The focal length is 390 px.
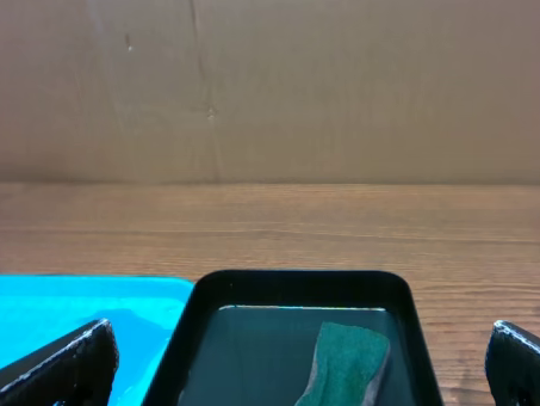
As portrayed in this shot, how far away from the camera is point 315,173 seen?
62.9 cm

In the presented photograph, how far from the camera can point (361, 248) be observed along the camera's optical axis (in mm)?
457

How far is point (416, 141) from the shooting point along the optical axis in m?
0.579

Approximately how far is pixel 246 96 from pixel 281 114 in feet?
0.195

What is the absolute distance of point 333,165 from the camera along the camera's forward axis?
61.8 centimetres

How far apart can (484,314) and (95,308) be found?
14.68 inches

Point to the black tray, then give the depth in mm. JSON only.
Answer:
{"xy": [303, 386], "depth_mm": 292}

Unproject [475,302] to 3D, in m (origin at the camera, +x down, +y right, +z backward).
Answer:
(0.096, 0.197, -0.358)

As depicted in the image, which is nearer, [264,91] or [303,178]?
[264,91]

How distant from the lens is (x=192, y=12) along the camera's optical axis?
0.534 m

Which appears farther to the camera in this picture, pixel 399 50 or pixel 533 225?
pixel 399 50

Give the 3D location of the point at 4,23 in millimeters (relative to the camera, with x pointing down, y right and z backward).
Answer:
(-259, -382, -580)

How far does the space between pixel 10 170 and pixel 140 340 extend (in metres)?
0.527

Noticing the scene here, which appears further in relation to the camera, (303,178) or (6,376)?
(303,178)

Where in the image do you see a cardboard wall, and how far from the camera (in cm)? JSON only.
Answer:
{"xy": [303, 82], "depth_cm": 56.1}

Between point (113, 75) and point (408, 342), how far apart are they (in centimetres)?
54.3

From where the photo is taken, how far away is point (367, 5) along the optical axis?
0.499m

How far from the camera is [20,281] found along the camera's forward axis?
430 millimetres

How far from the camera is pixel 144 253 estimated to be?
482mm
